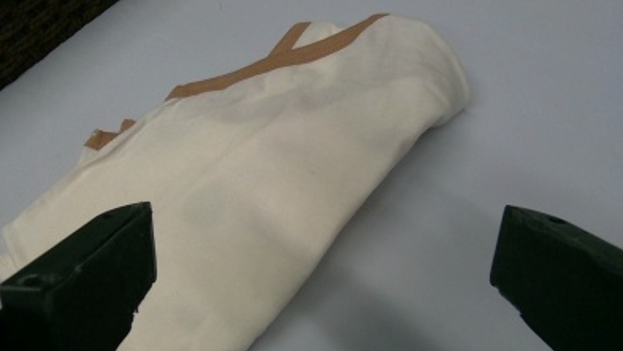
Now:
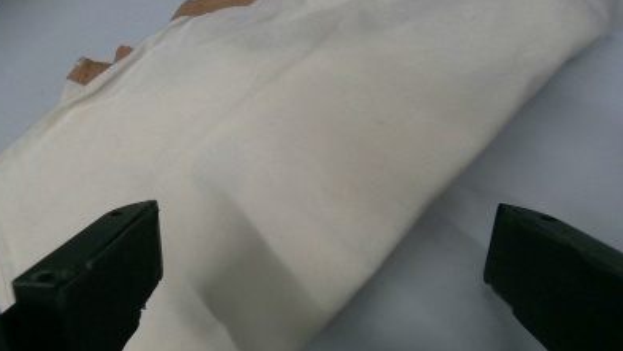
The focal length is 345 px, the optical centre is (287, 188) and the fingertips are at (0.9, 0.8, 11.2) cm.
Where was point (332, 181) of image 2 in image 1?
[283, 213]
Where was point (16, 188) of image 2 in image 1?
[42, 230]
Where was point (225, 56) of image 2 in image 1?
[206, 127]
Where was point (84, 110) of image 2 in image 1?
[98, 169]
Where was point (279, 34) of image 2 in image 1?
[245, 111]
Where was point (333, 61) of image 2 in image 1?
[283, 130]
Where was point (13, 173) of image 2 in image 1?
[40, 219]
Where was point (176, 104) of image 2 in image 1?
[170, 162]
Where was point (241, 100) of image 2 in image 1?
[218, 159]
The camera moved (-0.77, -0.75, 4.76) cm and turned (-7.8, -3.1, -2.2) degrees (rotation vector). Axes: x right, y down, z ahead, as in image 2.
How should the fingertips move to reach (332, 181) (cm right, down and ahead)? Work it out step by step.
Match in image 1: (283, 213)
Lens distortion: small
With the camera's turn undone = (283, 213) rotated by (7.8, 3.1, 2.2) degrees = (302, 166)
Shift in x = 302 - 332 = -30 px
Pixels from centre = 302 - 287 = 15 px
Depth = (focal length * move right - pixels from centre * move ahead) / shift = (345 * (-0.77) - 15 * 4.76) / (-30) = (-265.65 - 71.4) / (-30) = -337.05 / (-30) = 11.2 cm
Right of the camera = (x - centre x) * depth / focal length = (332 - 287) * 11.2 / 345 = 1.5 cm
Down from the camera = (y - centre y) * depth / focal length = (181 - 188) * 11.2 / 345 = -0.2 cm
Offset = (right, down, depth) - fingertips = (1.5, -0.2, 11.2) - (0.9, 0.8, 11.2) = (0.6, -1.0, 0.0) cm
Between the fingers? maybe
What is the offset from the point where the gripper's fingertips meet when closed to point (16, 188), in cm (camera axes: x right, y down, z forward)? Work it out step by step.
Match in image 1: (42, 230)
Lens distortion: small
With the camera's turn undone = (42, 230) rotated by (7.8, 3.1, 2.2) degrees = (70, 173)
Shift in x = 70 - 16 = 54 px
Pixels from centre = 70 - 287 = -217 px
Depth = (focal length * move right - pixels from centre * move ahead) / shift = (345 * (-0.77) - (-217) * 4.76) / 54 = (-265.65 - (-1032.92)) / 54 = 767.27 / 54 = 14.2 cm
Right of the camera = (x - centre x) * depth / focal length = (16 - 287) * 14.2 / 345 = -11.2 cm
Down from the camera = (y - centre y) * depth / focal length = (188 - 188) * 14.2 / 345 = 0.0 cm
Offset = (right, down, depth) - fingertips = (-11.2, 0.0, 14.2) - (0.9, 0.8, 11.2) = (-12.1, -0.8, 3.0) cm
Between the fingers? no
